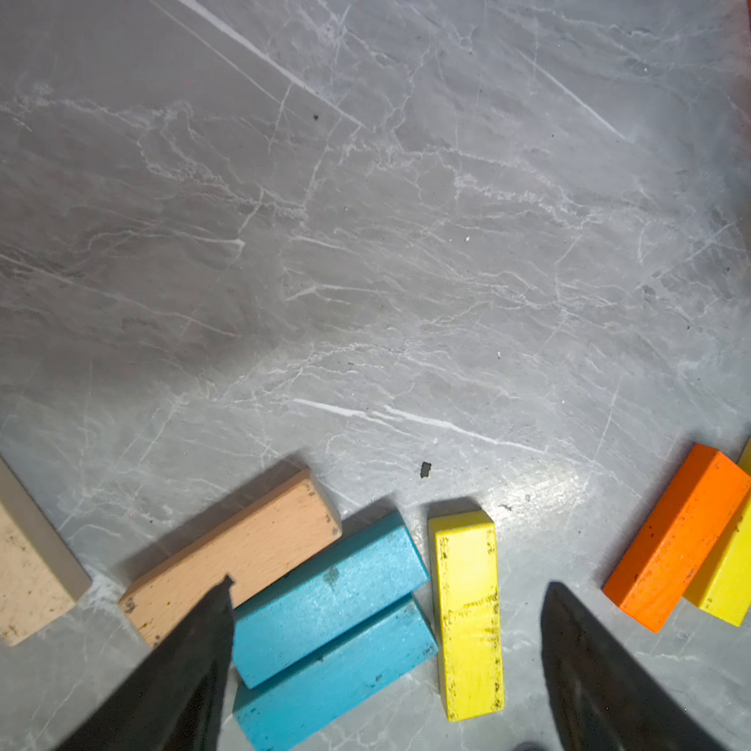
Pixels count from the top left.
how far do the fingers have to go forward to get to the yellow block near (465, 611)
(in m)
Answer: Something like 0.064 m.
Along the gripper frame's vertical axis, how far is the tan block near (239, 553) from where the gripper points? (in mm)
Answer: The gripper should go 54 mm down.
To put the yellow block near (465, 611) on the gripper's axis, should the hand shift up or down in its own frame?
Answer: You'd move down.
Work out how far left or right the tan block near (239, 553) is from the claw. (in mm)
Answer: Around 63 mm left.
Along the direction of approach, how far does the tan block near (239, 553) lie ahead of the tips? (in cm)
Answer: Still 6.1 cm.
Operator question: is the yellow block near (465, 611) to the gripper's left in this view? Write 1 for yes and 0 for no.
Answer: 0
